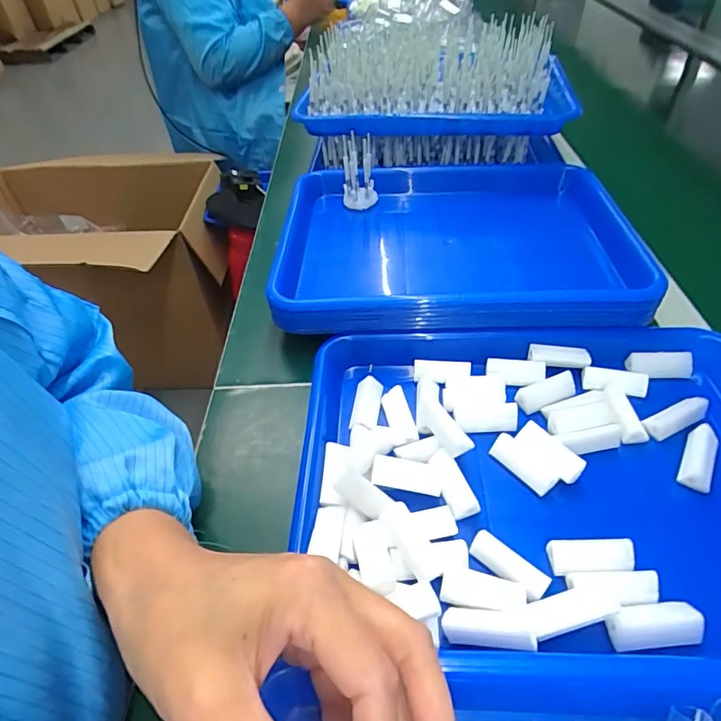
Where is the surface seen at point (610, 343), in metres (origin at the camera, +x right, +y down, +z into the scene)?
(0.207, -0.014, 0.394)

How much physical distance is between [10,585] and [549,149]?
32.11 inches

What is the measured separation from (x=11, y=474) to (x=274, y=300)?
0.818 ft

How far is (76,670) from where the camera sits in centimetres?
19.3

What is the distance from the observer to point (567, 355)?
0.376 m

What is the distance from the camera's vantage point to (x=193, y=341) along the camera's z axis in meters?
1.080

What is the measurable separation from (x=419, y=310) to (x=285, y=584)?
0.260m

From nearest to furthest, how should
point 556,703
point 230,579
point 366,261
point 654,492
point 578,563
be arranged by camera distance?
point 230,579 → point 556,703 → point 578,563 → point 654,492 → point 366,261

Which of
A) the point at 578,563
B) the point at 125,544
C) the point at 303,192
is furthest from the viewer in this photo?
the point at 303,192

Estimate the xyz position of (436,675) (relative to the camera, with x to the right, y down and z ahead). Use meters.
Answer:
(0.028, 0.116, 0.175)

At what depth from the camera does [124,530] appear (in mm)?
218

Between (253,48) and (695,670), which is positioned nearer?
(695,670)

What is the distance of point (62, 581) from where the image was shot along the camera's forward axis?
7.45 inches

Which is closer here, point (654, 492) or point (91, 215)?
point (654, 492)

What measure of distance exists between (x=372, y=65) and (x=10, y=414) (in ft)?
1.818

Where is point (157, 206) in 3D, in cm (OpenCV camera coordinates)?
(-55.3, -42.1, 128.8)

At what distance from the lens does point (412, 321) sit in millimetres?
398

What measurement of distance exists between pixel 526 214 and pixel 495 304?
244 millimetres

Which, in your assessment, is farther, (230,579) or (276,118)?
(276,118)

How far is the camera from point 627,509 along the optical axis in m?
0.313

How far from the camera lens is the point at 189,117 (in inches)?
52.66

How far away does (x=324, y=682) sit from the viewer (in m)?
0.209

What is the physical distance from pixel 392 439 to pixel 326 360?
95 millimetres
